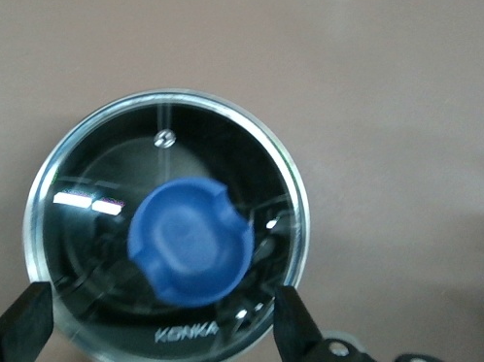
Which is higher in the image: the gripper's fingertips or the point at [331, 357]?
the gripper's fingertips
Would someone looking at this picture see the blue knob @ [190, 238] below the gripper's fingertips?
no
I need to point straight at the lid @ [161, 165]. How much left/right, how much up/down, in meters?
0.007 left; 0.053 up
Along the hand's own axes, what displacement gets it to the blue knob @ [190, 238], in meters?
0.011 right; 0.025 up; 0.021 forward
